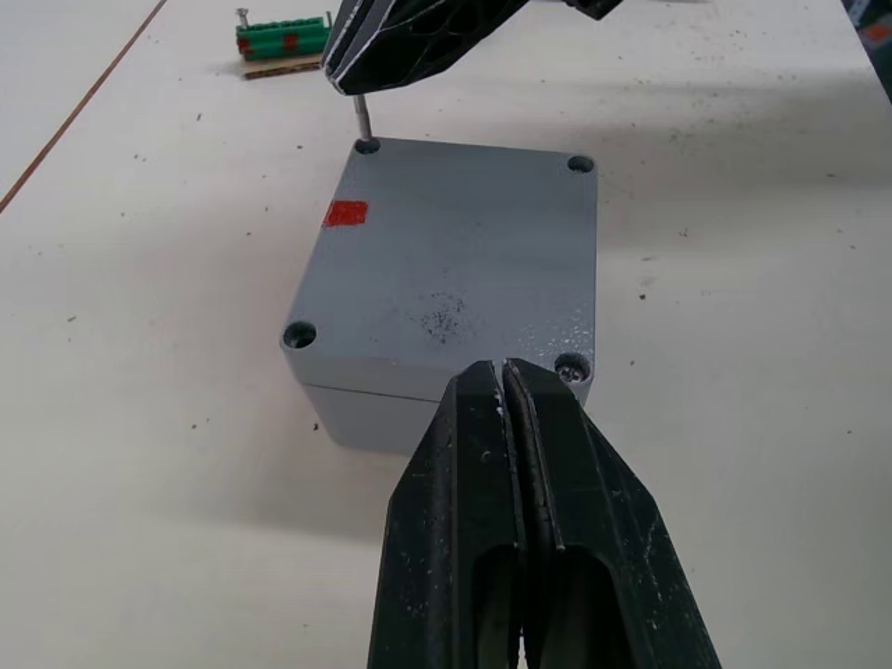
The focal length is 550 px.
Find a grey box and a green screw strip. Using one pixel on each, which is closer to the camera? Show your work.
Grey box: pixel (370, 420), depth: about 14.5 cm
Green screw strip: pixel (287, 36), depth: about 26.9 cm
Depths: 14.5 < 26.9
Closer: grey box
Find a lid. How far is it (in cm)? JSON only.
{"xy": [446, 266], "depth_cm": 13.4}
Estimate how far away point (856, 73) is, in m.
0.28
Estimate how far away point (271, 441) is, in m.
0.17
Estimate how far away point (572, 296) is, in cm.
12.7
